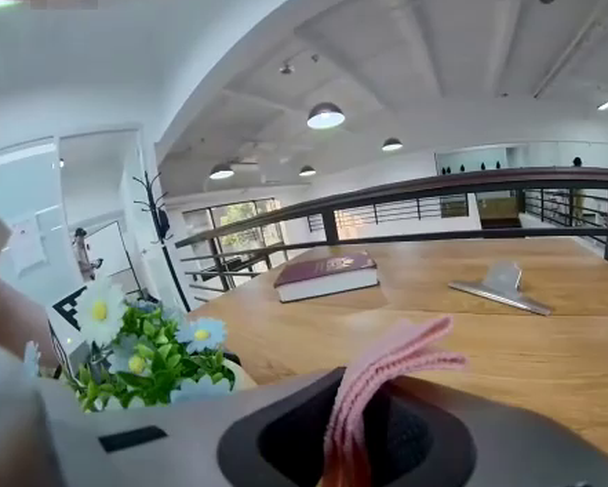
Nearer to camera: the spot at pixel (330, 352), or the spot at pixel (339, 284)?
Going with the spot at pixel (330, 352).
Tell me if the spot at pixel (451, 276) is nearer to the camera than 70 cm.
yes
Determine whether the spot at pixel (332, 217) is positioned farther from the camera than the spot at pixel (305, 407).
yes
When you look at this photo, can you tell me which of the two, the spot at pixel (166, 240) or the spot at pixel (305, 277), is positioned farther away from the camera that took it?
The spot at pixel (166, 240), it's more distant.
Find the distance between the spot at pixel (451, 276) and the spot at pixel (330, 352).
Roughly 29.9 cm.
What's the length of the vector from the spot at pixel (305, 277) to the spot at pixel (339, 284)?
Best guess: 7.3 cm.
How far from the spot at pixel (332, 217) is the spot at pixel (166, 240)?
It comes to 181.2 cm.
